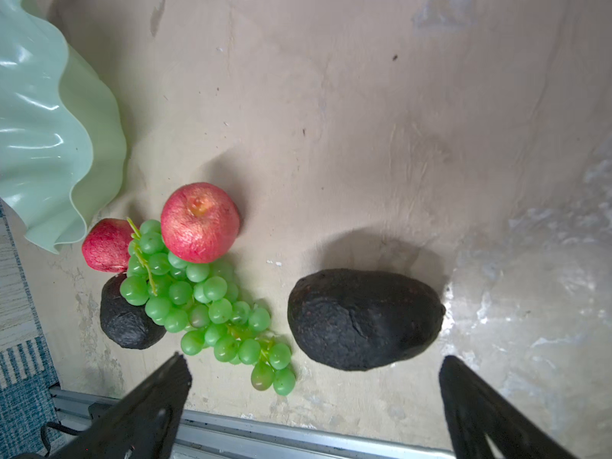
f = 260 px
Between the avocado at [365, 319] and the fruit bowl at [49, 123], the end-of-arm tool is nearest to the avocado.
The axial distance from the jaws to the apple at [199, 217] is 104 millimeters.
In the gripper frame, the apple at [199, 217]'s up/down displacement from the approach line is 11 millimeters up.
The arm's lateral step to align the jaws with the apple at [199, 217] is 78 millimeters to the left.
